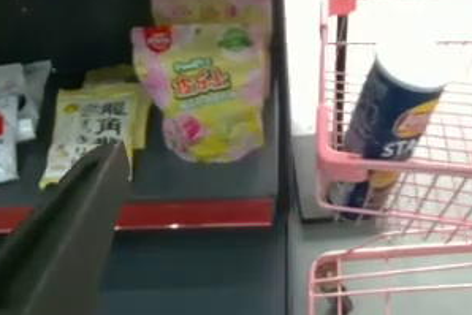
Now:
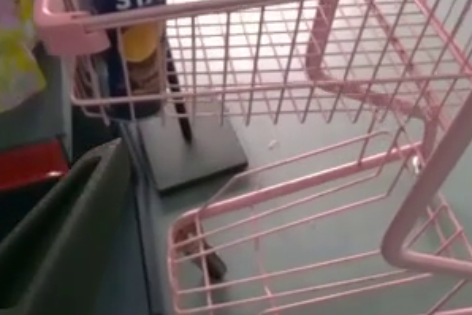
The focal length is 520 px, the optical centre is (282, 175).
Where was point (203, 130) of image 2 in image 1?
hidden
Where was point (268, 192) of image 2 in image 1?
[406, 250]
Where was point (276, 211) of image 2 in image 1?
[406, 266]
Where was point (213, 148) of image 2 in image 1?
hidden
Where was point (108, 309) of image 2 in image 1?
out of view
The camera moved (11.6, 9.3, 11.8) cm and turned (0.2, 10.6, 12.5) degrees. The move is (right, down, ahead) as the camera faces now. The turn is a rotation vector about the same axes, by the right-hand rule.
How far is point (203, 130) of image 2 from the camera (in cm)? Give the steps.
Match in image 1: hidden, so can't triangulate
Depth ~ 132.5 cm
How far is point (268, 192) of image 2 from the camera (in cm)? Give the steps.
Match in image 1: (406, 250)
Lens distortion: small
Without the rotation = (406, 250) rotated by (-0.2, -10.6, -12.5) degrees = (321, 232)
Parallax in x = 321 - 268 = 53 px
Pixels from centre = 321 - 282 = 39 px
Depth = (focal length * move right - pixels from centre * move ahead) / parallax = (520 * 11.6 - 39 * 11.8) / 53 = (6032 - 460.2) / 53 = 5571.8 / 53 = 105.1 cm
